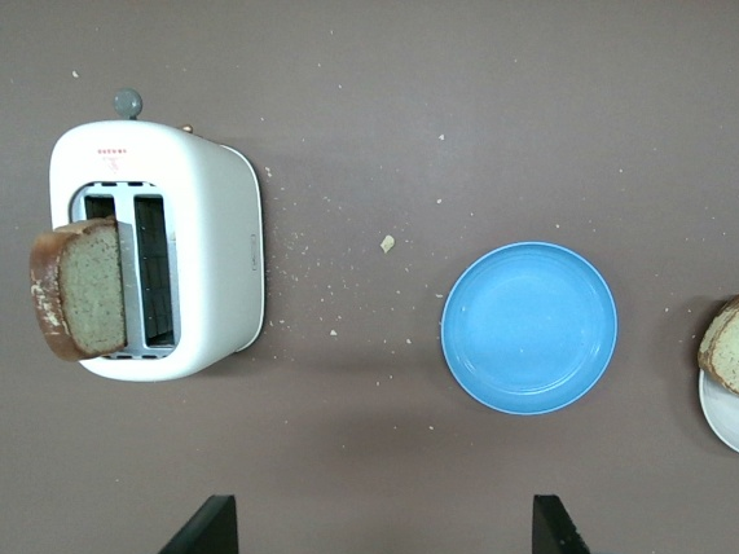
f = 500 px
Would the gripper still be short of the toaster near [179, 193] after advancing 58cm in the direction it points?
No.
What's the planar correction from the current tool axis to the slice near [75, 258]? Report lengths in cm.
The in-plane displacement from the gripper axis to the slice near [75, 258] amounts to 24.3cm to the left and 8.7cm up.
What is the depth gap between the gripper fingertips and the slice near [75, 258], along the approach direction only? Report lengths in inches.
The along-axis distance from the fingertips to the slice near [75, 258] works out to 8.3in.
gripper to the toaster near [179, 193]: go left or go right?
In this image, the toaster near [179, 193] sits on the gripper's left.
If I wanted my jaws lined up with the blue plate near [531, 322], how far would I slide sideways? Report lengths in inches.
For the fingers to line up with the blue plate near [531, 322], the hand should shift 5.5in to the right.
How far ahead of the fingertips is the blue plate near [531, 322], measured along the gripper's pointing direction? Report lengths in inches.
The forward distance from the fingertips along the approach axis to the blue plate near [531, 322] is 16.5in.
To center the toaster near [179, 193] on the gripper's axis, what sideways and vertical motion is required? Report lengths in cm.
The in-plane displacement from the gripper axis to the toaster near [179, 193] amounts to 18.7cm to the left and 14.1cm up.
